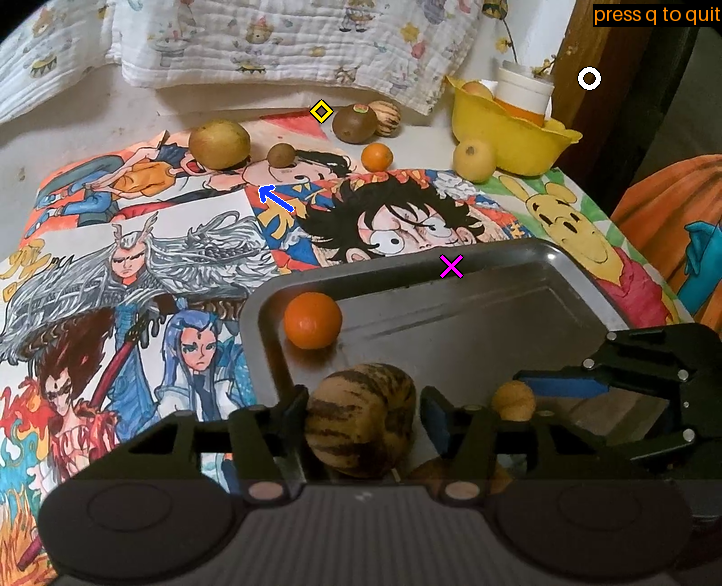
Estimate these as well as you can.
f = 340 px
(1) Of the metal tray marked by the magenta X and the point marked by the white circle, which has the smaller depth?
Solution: the metal tray marked by the magenta X
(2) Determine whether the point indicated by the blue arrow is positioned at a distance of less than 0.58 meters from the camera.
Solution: yes
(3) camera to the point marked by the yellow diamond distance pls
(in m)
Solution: about 0.396 meters
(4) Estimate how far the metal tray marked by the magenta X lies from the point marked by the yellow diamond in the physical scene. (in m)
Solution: about 0.305 meters
